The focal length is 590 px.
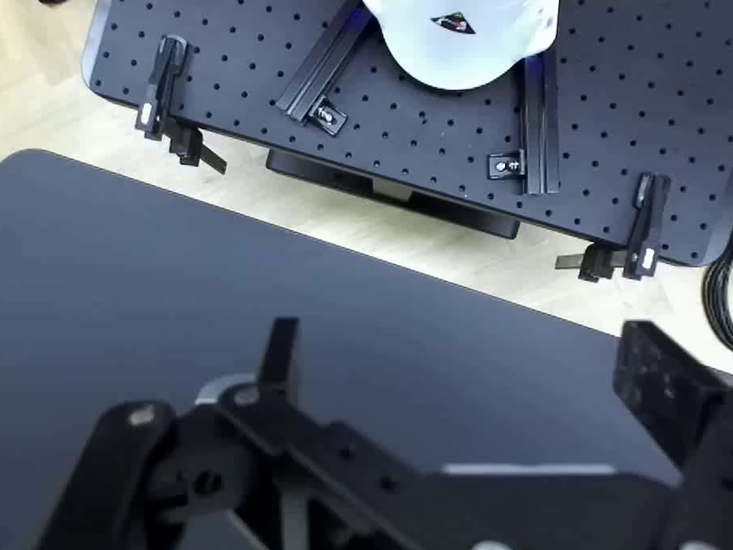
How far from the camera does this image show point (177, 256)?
25.41 inches

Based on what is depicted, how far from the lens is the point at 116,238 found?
0.647m

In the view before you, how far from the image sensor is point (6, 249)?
0.650 m

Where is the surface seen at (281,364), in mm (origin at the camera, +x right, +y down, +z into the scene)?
(-19, 20, 128)

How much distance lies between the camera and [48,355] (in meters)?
0.653

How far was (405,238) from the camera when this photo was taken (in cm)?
137.2

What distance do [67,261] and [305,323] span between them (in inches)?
10.81

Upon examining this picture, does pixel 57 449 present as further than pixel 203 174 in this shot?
No

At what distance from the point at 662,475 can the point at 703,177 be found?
31.7 centimetres

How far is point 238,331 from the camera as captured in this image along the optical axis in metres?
0.646

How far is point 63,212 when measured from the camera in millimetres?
647

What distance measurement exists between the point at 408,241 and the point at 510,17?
89.8 cm

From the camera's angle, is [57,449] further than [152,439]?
Yes

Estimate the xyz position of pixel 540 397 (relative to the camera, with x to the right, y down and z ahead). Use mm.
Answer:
(187, 132, 639)

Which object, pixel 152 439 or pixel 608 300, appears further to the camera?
pixel 608 300

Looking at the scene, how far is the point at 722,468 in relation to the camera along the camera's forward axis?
0.295ft

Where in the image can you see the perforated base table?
(421, 133)
